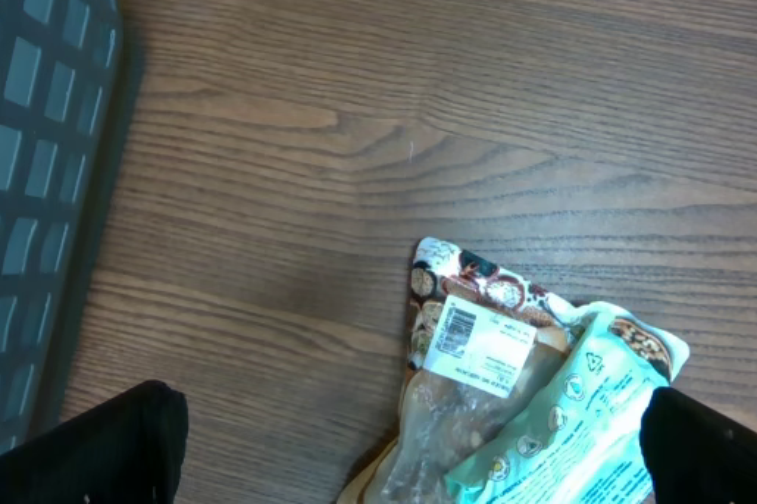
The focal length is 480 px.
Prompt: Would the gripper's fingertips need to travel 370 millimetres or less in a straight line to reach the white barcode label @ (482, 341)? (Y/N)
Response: Y

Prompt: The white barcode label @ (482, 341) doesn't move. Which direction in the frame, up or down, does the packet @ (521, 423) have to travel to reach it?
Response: up

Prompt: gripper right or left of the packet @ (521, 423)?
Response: left

